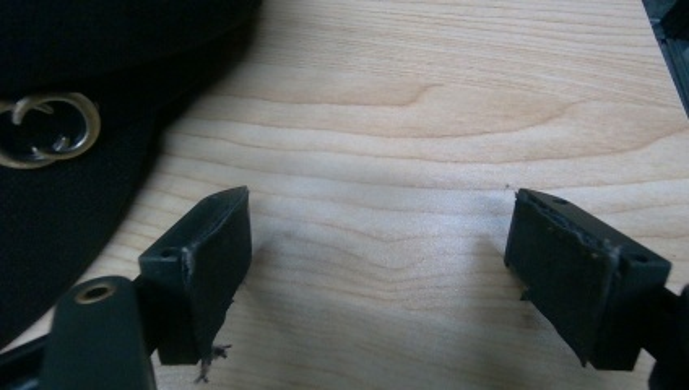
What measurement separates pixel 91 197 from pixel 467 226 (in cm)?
11.2

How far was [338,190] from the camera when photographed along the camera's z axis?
4.66 inches

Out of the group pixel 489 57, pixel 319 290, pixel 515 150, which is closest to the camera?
pixel 319 290

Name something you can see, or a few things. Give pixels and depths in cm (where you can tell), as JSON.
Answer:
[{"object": "cap", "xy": [72, 186], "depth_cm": 9.5}, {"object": "gold interlocking-ring emblem", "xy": [51, 132]}]

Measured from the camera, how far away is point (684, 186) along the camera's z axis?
120mm

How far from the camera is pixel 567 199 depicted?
118 millimetres

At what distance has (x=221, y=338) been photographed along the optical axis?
9.7 centimetres

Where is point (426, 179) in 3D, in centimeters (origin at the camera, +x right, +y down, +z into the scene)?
(2.8, -0.5, 12.1)

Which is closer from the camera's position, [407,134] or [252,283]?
[252,283]

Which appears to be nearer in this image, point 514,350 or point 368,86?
point 514,350

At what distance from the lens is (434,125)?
0.132 metres

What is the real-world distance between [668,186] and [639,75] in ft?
0.176

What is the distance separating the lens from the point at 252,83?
0.465 feet

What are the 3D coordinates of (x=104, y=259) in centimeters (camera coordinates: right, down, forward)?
(-7.3, 2.0, 10.7)

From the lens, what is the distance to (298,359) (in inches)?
3.71

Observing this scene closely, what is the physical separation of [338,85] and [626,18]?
0.139 meters

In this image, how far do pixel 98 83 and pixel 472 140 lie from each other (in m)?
0.116

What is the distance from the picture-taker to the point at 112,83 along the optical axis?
0.092 meters
